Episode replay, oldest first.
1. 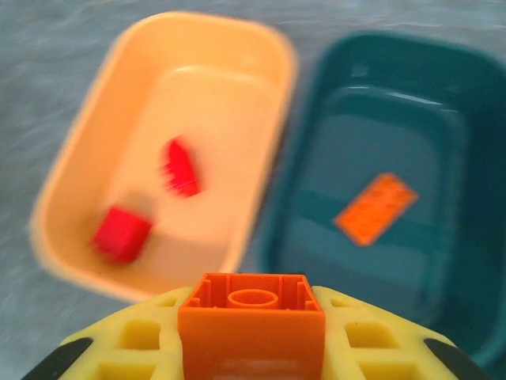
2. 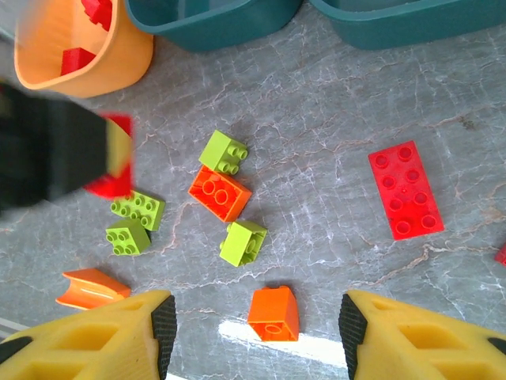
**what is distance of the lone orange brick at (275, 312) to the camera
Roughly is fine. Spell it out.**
Twenty-three centimetres.

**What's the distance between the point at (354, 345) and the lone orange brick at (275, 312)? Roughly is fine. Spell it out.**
Sixteen centimetres.

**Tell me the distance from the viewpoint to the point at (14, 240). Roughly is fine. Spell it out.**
Forty-three centimetres.

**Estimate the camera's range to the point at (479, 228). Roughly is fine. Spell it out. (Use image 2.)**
Twenty-one centimetres.

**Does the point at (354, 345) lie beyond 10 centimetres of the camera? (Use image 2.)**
No.

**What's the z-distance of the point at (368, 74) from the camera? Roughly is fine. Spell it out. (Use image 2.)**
Twenty-five centimetres.

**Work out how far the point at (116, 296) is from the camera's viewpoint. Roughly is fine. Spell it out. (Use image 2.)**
Thirty-two centimetres.

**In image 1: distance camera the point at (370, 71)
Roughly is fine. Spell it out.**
Twenty-eight centimetres.

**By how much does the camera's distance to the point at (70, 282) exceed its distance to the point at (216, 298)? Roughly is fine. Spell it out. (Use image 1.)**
Twenty centimetres.

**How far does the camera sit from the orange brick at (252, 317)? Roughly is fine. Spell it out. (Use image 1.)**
Six centimetres.

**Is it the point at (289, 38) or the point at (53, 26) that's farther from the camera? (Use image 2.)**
The point at (53, 26).

